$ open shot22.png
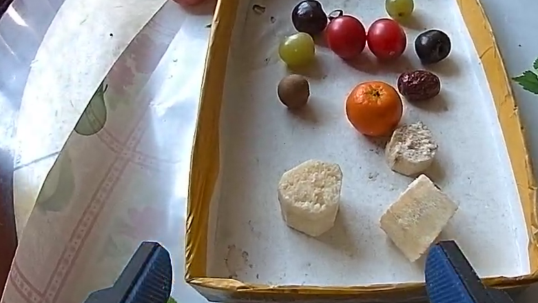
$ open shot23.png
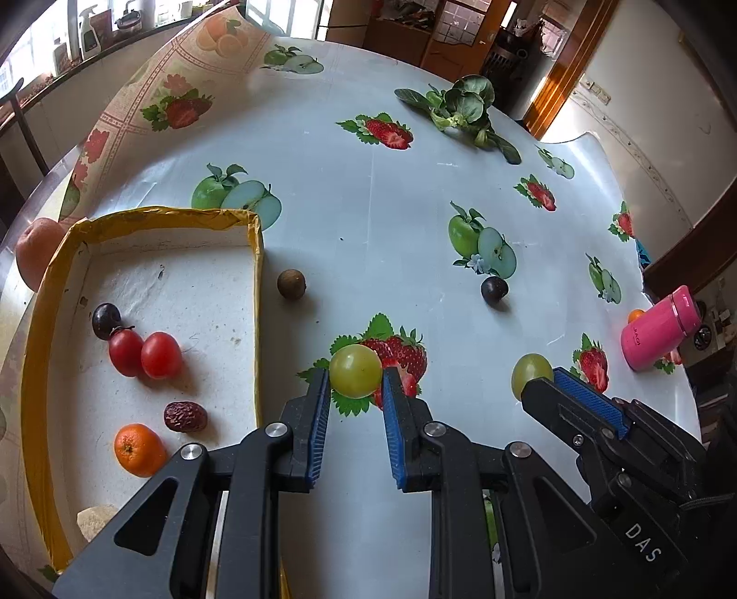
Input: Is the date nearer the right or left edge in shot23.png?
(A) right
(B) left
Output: (B) left
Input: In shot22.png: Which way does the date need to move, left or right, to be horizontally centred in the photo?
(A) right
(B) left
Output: (B) left
